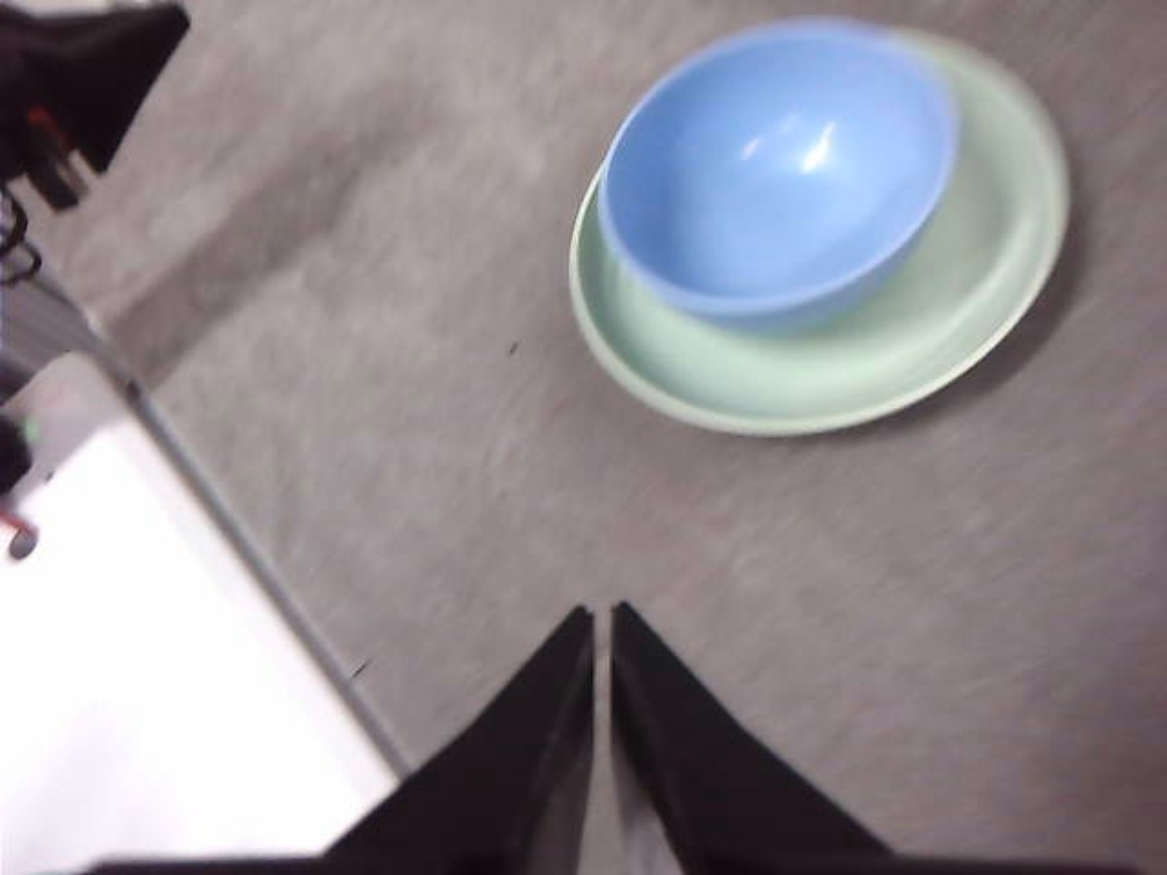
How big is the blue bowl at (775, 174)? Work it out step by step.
True size ≈ 13.8 cm
Edge pixels: (672, 303), (889, 35)
Size in pixels = √((889 - 672)² + (303 - 35)²) = 345 px
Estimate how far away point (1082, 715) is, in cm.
26.3
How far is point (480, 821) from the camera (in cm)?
7.1
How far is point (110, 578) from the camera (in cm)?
40.8
